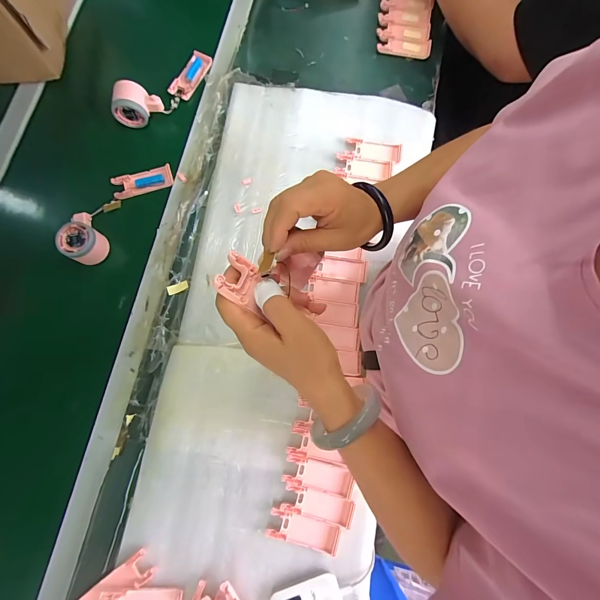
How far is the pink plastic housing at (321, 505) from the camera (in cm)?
46.4
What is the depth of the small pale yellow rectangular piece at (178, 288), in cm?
53.2
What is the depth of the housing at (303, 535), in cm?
45.7
